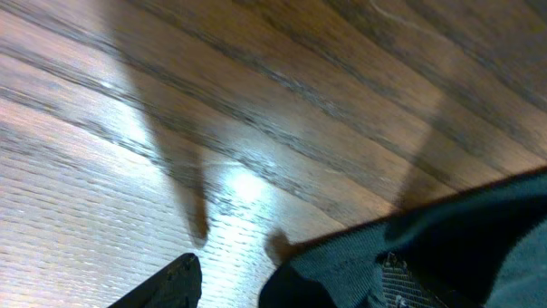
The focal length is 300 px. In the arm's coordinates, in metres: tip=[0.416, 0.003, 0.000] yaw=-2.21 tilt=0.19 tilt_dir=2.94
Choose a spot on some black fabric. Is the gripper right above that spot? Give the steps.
Black fabric: at (469, 235)
Going straight down, the gripper lands at: (287, 243)
Offset right in the image ≈ 0.065 m
Offset up in the image ≈ 0.001 m
Image right, in the arm's axes = (cos(yaw), sin(yaw)) = (cos(-2.21), sin(-2.21)) = (-0.597, -0.803)
Image up, in the arm's axes = (-sin(yaw), cos(yaw)) = (0.803, -0.597)
Move = offset right × image right + offset up × image up = 0.065 × (-0.597, -0.803) + 0.001 × (0.803, -0.597) = (-0.038, -0.053) m
Goal = tip + move = (0.416, 0.003) + (-0.038, -0.053) = (0.378, -0.050) m
Distance to move = √((-0.038)² + (-0.053)²) = 0.065 m
Lined up (within 0.02 m)? 0.065 ≥ 0.02, so no
